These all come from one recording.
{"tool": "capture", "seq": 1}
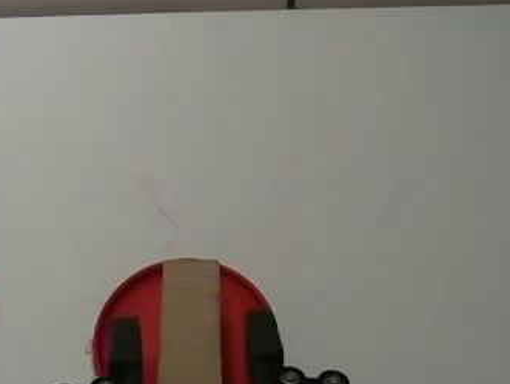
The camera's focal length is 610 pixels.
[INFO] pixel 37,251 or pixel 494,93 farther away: Pixel 494,93
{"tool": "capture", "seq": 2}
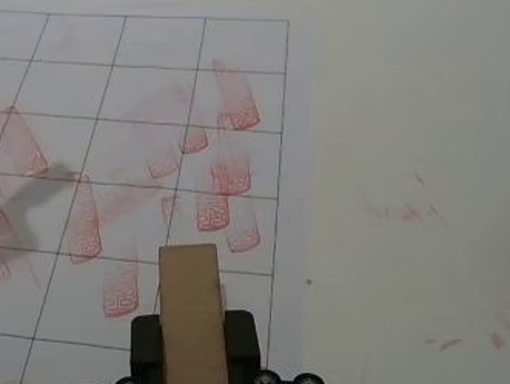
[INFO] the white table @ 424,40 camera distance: 26 cm
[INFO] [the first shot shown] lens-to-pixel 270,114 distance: 28 cm
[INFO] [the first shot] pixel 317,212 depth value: 26 cm
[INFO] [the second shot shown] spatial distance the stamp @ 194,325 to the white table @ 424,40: 16 cm
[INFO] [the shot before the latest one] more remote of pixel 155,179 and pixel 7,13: Pixel 7,13
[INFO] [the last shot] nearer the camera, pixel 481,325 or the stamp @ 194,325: The stamp @ 194,325
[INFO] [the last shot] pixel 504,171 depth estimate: 23 cm
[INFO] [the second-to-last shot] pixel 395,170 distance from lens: 27 cm
